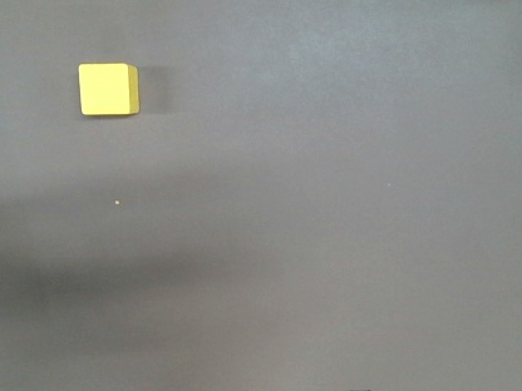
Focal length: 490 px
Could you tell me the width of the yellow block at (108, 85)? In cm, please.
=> 5.7 centimeters
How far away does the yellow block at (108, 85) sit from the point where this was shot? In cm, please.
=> 48.2 centimeters
